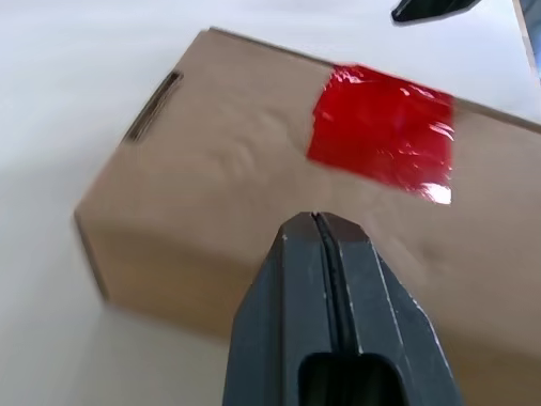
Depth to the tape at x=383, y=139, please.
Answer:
14.1 cm
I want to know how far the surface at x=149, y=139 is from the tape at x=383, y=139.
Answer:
7.6 cm
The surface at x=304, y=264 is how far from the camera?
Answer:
6.8 cm
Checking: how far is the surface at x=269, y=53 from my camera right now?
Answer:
16.3 cm
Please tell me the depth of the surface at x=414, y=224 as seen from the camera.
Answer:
11.9 cm
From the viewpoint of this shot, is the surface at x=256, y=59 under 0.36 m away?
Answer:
yes
